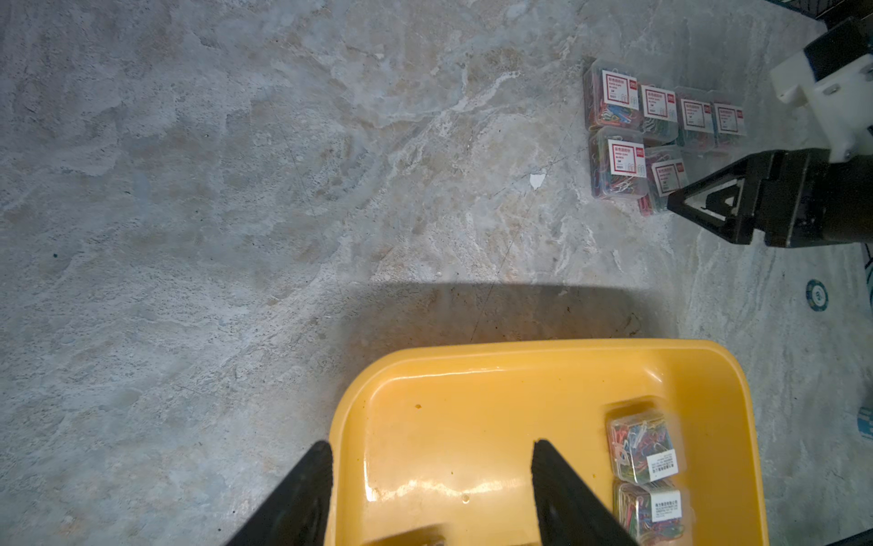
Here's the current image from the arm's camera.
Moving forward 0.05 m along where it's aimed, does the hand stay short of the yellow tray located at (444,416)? Yes
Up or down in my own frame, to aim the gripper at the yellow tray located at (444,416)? Down
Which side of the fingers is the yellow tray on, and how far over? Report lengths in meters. Right by 0.011 m
